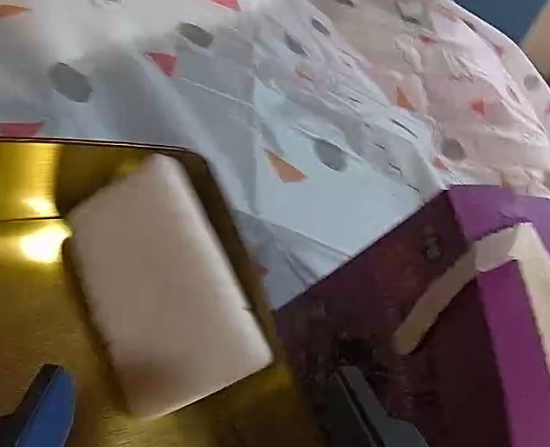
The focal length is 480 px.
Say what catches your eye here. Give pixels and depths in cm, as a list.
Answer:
- purple box [513,325]: 14.1 cm

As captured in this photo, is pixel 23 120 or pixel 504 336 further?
pixel 23 120

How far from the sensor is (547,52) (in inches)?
47.45

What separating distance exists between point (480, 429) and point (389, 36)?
22.57 inches

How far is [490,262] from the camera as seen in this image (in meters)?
0.152

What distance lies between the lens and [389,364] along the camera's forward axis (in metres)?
0.171

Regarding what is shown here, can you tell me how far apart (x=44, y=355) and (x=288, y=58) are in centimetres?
35.0

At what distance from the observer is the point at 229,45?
1.254 ft

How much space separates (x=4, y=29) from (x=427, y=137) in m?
0.447

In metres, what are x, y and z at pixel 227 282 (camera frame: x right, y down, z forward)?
(-0.018, 0.023, 0.180)

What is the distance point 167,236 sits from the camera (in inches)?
7.32

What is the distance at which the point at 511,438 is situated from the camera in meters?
0.121

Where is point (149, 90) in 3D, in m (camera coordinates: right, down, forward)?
(-0.081, -0.088, 0.297)

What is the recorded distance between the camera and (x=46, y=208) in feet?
0.658

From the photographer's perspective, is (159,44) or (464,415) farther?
(159,44)

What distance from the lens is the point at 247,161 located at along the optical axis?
308 mm

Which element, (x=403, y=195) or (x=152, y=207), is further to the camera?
(x=403, y=195)

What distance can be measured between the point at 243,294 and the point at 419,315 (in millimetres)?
68
